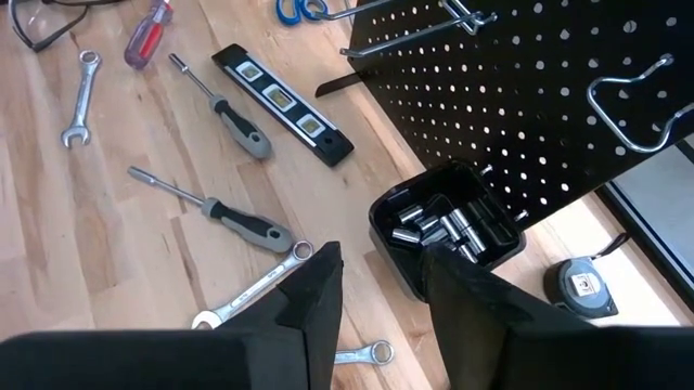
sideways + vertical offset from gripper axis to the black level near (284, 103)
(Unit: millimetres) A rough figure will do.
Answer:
98 millimeters to the left / 10 millimeters up
